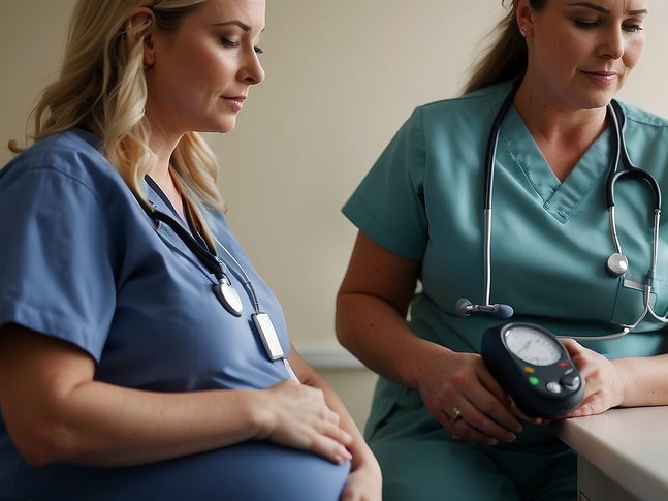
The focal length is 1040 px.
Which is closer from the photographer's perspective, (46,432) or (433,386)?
(46,432)

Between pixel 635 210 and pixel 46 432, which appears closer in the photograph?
pixel 46 432

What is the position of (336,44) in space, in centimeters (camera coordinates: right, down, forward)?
(1, -62, 310)

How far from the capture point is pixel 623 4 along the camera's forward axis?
1502 mm

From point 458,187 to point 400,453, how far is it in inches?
15.8

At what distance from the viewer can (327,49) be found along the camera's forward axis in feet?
10.2

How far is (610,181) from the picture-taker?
1507mm

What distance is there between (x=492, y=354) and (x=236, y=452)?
314mm

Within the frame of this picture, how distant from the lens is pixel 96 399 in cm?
106

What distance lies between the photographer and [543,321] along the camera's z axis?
1.50 metres

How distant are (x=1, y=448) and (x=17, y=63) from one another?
7.36 feet

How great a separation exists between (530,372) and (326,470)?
0.26m

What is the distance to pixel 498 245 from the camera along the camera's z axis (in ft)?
4.90

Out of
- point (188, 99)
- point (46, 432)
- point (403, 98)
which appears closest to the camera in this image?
point (46, 432)

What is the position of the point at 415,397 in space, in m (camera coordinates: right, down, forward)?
(0.12, 0.22, 1.58)

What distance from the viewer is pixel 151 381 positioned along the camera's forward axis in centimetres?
116

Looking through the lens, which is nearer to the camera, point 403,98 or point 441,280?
point 441,280

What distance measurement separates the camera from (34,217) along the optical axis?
1.11 m

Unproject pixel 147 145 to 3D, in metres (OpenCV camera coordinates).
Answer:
(-0.24, -0.13, 1.35)

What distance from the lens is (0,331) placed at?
3.56ft

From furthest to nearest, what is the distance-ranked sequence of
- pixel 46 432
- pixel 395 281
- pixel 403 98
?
pixel 403 98
pixel 395 281
pixel 46 432

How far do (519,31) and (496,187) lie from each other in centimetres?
31

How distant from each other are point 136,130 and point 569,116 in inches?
26.5
